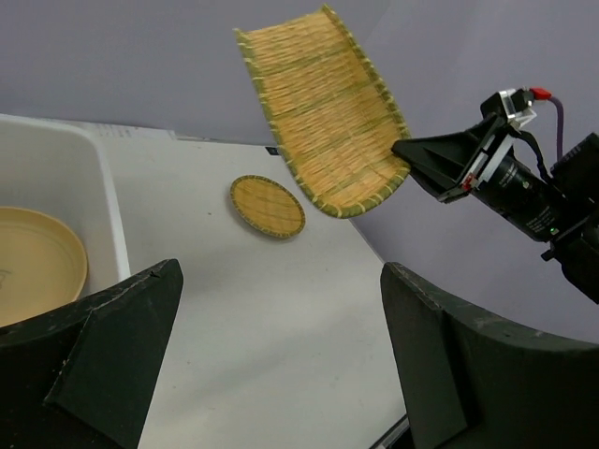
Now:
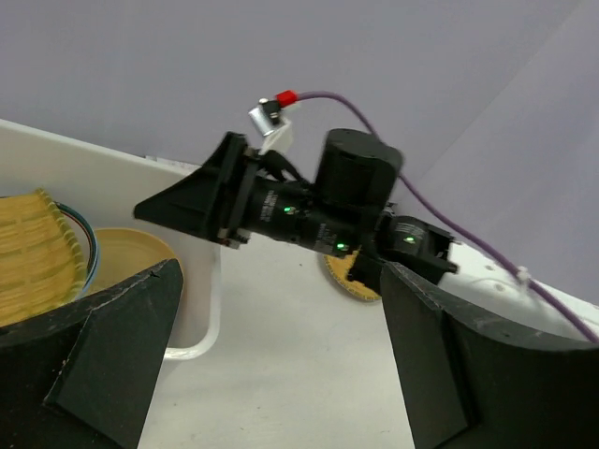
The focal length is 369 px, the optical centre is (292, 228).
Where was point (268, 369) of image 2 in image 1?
[191, 322]
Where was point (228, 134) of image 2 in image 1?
moved
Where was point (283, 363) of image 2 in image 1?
[206, 313]
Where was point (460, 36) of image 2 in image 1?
out of view
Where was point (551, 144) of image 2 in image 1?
[431, 62]
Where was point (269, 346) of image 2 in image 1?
[188, 300]
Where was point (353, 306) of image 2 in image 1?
[269, 245]
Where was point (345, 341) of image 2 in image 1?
[267, 280]
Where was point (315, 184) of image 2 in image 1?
moved
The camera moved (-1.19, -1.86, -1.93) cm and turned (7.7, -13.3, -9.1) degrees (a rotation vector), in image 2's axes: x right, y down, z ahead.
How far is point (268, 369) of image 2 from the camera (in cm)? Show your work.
Same point in image 1: (191, 322)
Lens distortion: small
Without the rotation = (191, 322) rotated by (-7.7, 13.3, 9.1) degrees = (259, 361)
Parallax in x = 259 - 268 = -9 px, too small to triangulate
Depth by eye ≈ 56.1 cm
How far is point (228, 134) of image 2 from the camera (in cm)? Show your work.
Same point in image 1: it moved, so can't triangulate
Depth by eye ≈ 32.2 cm
